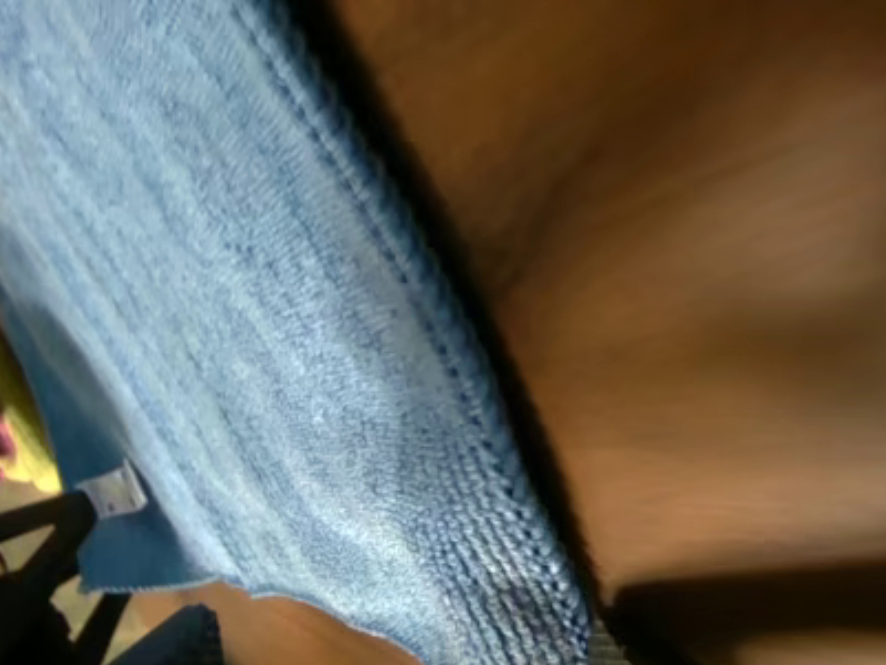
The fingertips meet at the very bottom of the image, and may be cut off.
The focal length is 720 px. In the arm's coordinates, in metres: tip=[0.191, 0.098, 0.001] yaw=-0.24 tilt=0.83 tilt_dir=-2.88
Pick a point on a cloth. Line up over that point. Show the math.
Cloth: pixel (124, 135)
Spot straight below the gripper: (480, 582)
Gap right in the image ≈ -0.086 m
Gap up in the image ≈ 0.037 m
Image right, in the arm's axes = (cos(yaw), sin(yaw)) = (cos(-0.24), sin(-0.24)) = (0.971, -0.238)
Image up, in the arm's axes = (-sin(yaw), cos(yaw)) = (0.238, 0.971)
Move = gap right × image right + gap up × image up = -0.086 × (0.971, -0.238) + 0.037 × (0.238, 0.971) = (-0.075, 0.056) m
Goal = tip + move = (0.191, 0.098) + (-0.075, 0.056) = (0.116, 0.154) m
Length of the move = √((-0.075)² + 0.056²) = 0.094 m
Lined up before moving (within 0.02 m)? 0.094 ≥ 0.02, so no
